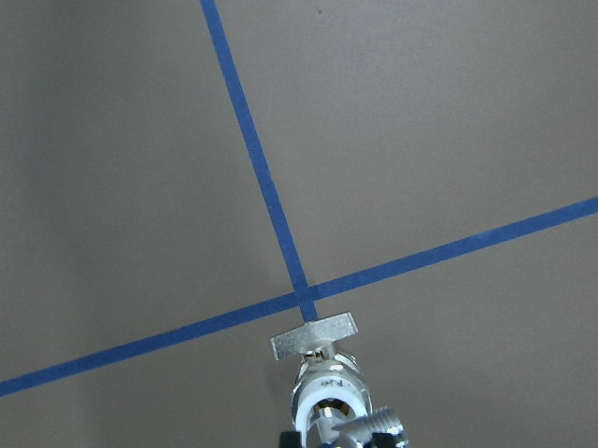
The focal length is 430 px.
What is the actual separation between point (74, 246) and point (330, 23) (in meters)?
0.24

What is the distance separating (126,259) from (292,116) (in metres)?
0.15

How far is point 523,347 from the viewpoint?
28.0 centimetres

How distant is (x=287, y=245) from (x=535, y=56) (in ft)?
0.69

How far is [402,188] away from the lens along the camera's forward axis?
11.48 inches

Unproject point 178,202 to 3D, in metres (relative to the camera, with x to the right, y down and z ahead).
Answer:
(-0.084, -0.014, 0.302)

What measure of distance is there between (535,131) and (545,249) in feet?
0.26

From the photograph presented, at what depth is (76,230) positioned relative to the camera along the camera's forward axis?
1.003 ft

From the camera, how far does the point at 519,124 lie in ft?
0.95

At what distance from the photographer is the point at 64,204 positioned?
307 millimetres

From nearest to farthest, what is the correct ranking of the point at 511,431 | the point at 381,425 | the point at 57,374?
1. the point at 381,425
2. the point at 511,431
3. the point at 57,374

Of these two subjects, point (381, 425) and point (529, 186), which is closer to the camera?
point (381, 425)

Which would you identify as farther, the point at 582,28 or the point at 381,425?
the point at 582,28

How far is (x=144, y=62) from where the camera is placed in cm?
30.9

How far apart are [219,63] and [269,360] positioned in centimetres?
21.0

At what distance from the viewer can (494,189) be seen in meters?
0.29

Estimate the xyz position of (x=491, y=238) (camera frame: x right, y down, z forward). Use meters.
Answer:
(0.127, 0.011, 0.285)

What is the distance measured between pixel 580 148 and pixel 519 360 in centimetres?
14.6

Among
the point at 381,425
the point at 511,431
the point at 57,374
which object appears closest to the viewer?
the point at 381,425

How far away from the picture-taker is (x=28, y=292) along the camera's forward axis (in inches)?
12.04

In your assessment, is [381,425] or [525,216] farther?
[525,216]

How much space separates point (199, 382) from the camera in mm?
294

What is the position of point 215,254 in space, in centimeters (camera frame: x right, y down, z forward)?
(-5.8, 2.2, 29.8)
